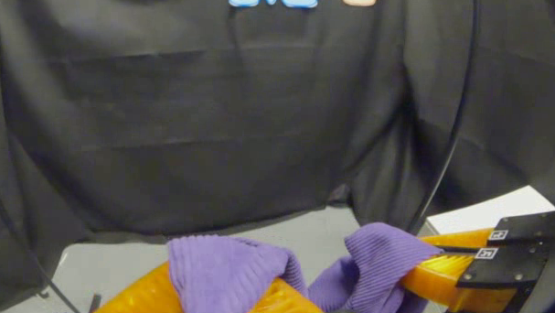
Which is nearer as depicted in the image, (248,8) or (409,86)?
(248,8)

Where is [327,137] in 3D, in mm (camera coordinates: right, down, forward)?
(199, -77, 1141)

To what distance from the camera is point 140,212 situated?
3.533 feet

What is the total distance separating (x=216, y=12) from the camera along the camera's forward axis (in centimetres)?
81.1

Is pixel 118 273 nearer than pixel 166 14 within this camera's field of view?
No

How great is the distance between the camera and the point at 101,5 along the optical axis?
2.212ft

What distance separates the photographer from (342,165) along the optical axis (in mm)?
1256

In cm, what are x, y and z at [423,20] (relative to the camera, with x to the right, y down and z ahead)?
(65.6, -57.4, 99.1)

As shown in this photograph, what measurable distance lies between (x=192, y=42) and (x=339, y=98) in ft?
1.91

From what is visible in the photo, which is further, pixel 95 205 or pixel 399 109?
pixel 399 109

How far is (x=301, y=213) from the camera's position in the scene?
4.569 ft

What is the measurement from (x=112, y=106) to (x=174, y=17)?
397mm

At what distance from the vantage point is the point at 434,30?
1.02 m

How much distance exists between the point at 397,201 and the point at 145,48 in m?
1.42

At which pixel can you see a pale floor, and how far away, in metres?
(125,269), 0.942 metres

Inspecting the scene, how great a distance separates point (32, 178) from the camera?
2.693 feet

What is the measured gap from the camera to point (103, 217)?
104.1cm

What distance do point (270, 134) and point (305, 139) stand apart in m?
0.15

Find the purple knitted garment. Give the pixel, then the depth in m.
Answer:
(221, 278), 0.106 m
